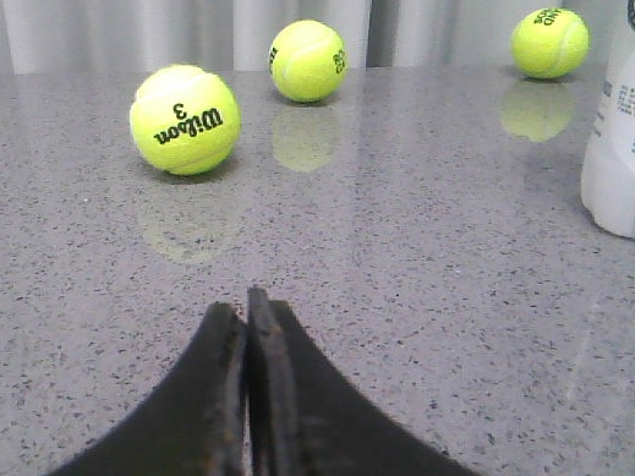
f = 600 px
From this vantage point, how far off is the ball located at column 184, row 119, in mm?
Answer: 347 mm or so.
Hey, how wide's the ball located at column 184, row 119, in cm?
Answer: 6.7 cm or so.
